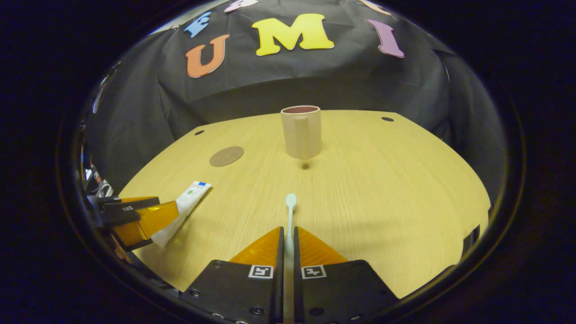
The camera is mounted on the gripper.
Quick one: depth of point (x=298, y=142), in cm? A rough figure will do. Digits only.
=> 25
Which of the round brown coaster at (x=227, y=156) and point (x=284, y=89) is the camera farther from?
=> point (x=284, y=89)
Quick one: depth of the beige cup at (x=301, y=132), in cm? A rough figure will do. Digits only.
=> 23
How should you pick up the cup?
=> Grip it gently by the handle
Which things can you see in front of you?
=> Cup, coaster, toothbrush, tube, table, colourful letters, grippers
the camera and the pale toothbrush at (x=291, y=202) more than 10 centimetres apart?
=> yes
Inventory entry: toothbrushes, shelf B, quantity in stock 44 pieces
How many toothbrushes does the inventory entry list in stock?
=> 44 pieces
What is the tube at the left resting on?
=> The tube is lying on the light wooden table.
